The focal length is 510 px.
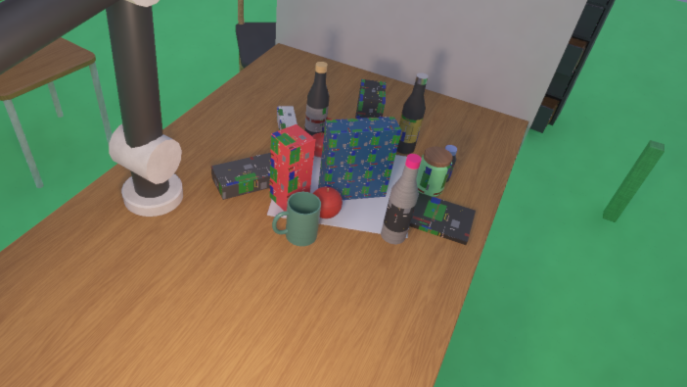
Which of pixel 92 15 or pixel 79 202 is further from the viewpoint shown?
pixel 79 202

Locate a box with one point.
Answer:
(291,164)

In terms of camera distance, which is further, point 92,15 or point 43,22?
point 92,15

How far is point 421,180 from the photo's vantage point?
1.321 m

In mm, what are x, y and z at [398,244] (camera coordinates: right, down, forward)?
(129, 120, 1204)

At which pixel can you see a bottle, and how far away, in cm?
(401,203), 111.5 cm

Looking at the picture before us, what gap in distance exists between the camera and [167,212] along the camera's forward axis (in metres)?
1.182

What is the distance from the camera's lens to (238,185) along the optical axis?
4.048ft

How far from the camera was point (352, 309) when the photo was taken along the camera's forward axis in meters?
1.051

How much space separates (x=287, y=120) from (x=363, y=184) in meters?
0.340

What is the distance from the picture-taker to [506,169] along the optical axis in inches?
58.03

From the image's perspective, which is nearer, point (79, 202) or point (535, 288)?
point (79, 202)

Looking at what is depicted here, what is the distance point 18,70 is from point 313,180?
1402 millimetres

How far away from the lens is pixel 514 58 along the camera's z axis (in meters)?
1.583

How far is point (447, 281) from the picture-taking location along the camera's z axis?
1.138m

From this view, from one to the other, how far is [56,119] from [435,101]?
6.216ft

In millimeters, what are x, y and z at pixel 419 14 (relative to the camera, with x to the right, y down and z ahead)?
(234, -555, 1622)

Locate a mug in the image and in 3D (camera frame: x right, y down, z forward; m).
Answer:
[300, 223], at (-0.093, 0.067, 1.113)

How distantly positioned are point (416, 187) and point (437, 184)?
219 millimetres

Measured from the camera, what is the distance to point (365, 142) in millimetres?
1182
